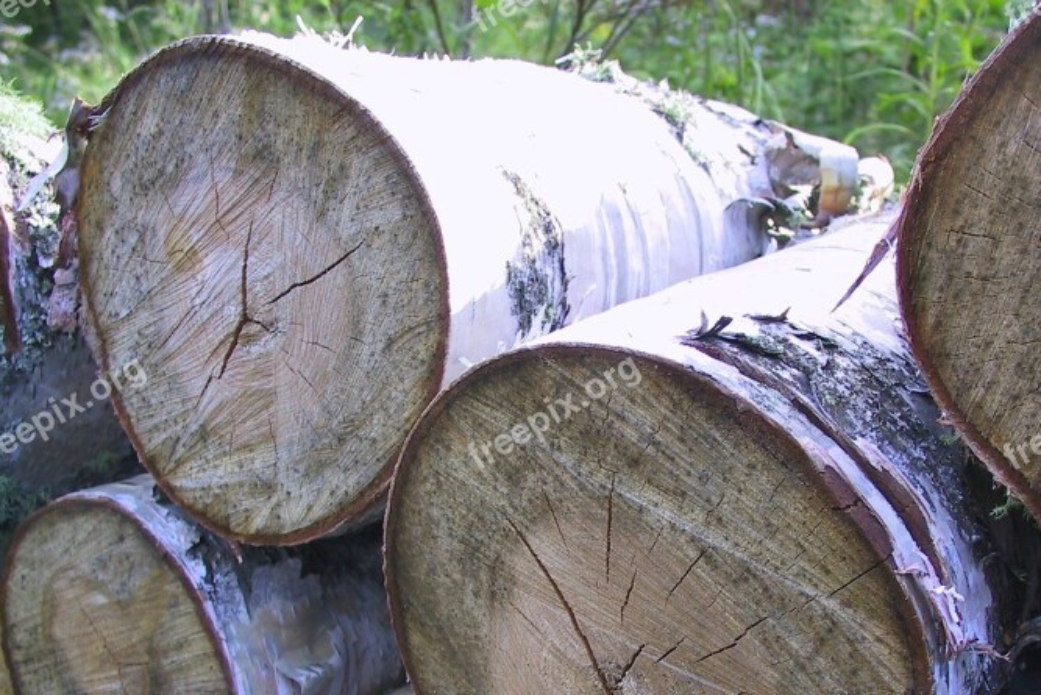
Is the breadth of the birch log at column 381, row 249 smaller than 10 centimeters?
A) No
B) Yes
A

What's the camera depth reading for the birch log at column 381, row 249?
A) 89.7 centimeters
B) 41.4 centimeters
A

